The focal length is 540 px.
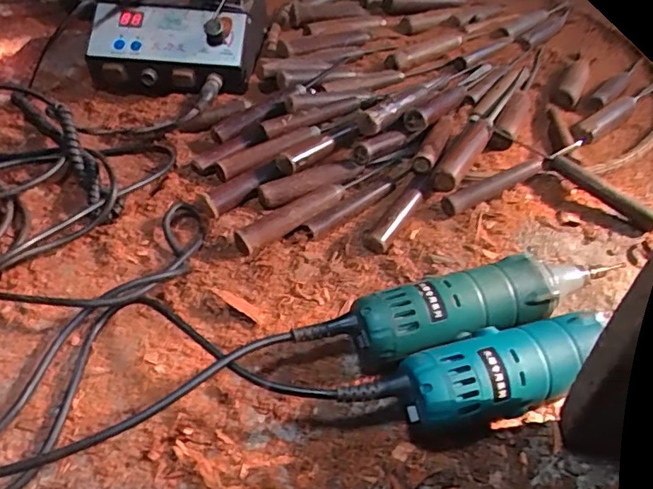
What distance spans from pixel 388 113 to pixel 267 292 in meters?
0.226

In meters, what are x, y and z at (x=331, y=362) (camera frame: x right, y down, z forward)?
(0.003, 0.088, 0.405)

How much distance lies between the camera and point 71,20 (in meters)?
0.730

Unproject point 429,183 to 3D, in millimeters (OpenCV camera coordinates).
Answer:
(99, -59, 522)

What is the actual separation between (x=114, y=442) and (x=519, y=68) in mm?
633

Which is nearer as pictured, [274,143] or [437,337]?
[437,337]

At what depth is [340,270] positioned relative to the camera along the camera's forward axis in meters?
0.464

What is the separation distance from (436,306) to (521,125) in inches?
12.50

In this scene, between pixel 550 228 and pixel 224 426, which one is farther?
pixel 550 228

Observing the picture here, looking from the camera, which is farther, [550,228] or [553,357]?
[550,228]

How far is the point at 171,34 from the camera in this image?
1.989 feet

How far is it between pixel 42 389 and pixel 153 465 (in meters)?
0.101

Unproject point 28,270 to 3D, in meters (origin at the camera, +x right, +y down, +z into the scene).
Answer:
(-0.244, 0.022, 0.445)

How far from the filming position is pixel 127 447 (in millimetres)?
353

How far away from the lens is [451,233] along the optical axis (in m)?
0.500

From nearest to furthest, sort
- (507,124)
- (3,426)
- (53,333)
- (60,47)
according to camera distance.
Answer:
(3,426) < (53,333) < (507,124) < (60,47)

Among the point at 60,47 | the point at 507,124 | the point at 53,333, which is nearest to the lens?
the point at 53,333

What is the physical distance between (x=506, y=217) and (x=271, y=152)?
236 millimetres

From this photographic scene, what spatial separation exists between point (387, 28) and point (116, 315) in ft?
1.781

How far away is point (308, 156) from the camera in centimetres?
51.2

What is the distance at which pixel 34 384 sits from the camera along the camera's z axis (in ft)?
1.250

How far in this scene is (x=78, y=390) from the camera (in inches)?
14.98

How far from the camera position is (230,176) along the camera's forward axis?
1.705 ft
